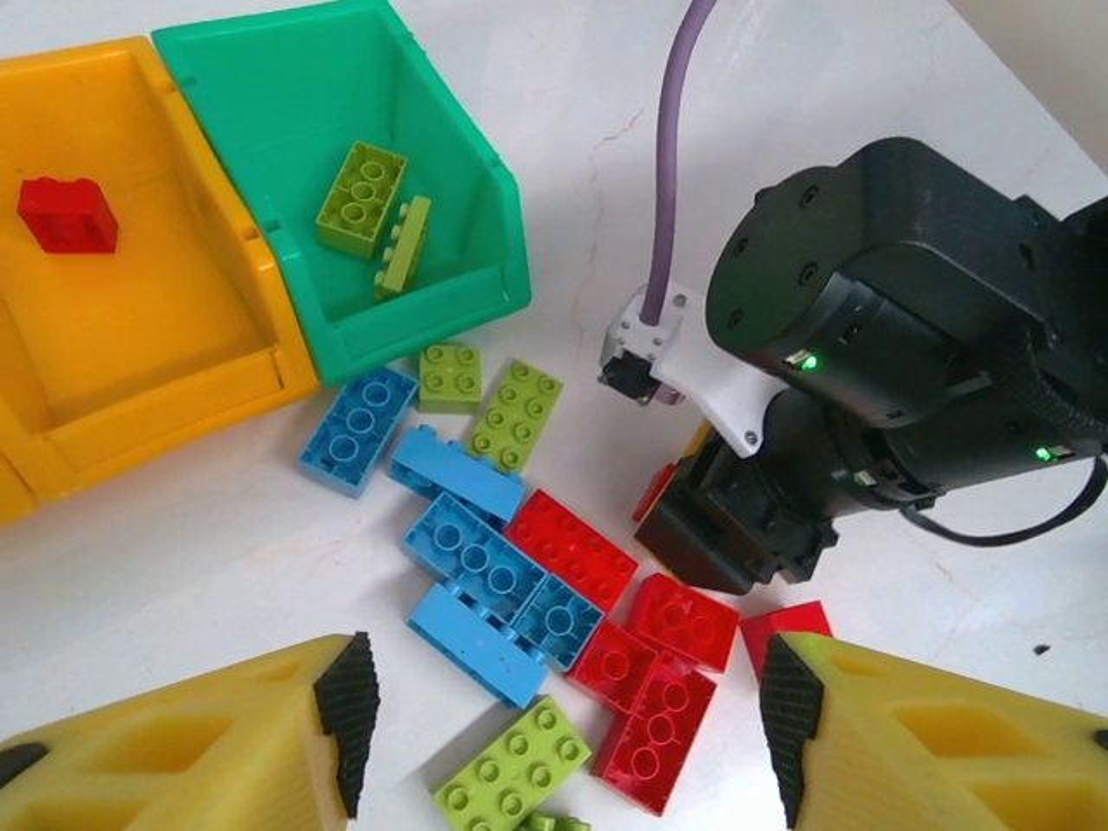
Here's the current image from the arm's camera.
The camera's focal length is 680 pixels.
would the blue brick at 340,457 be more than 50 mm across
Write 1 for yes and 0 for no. 0
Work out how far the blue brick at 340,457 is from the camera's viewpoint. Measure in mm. roughly 326 mm
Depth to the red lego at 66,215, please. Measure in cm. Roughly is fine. roughly 32 cm
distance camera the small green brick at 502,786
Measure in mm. roughly 284 mm
